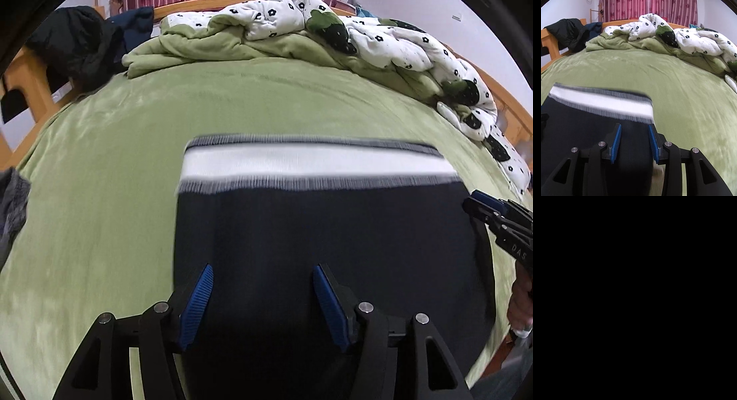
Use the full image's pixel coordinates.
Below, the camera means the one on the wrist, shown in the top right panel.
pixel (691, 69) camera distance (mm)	425
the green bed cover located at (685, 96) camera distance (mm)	262
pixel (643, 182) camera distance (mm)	75
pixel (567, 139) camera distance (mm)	112
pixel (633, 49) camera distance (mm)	586
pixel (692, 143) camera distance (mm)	155
